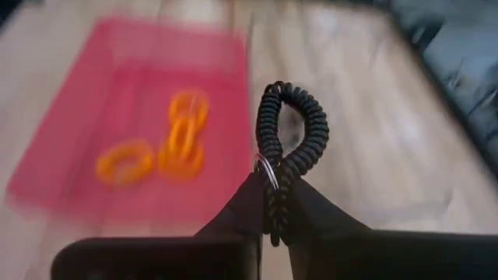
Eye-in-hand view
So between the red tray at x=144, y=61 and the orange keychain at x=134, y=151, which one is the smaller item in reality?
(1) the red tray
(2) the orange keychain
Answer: 2
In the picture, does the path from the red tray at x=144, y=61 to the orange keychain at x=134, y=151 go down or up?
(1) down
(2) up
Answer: 1
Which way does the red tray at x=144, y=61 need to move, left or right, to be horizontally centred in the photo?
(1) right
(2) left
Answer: 1
